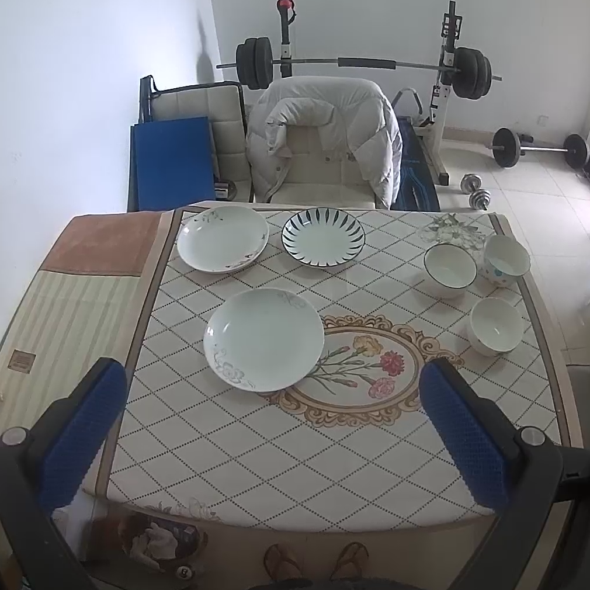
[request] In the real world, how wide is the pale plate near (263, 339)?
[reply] ~20.6 centimeters
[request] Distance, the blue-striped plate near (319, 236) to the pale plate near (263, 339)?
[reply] ~26.6 centimeters
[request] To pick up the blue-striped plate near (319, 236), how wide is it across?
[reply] ~17.8 centimeters
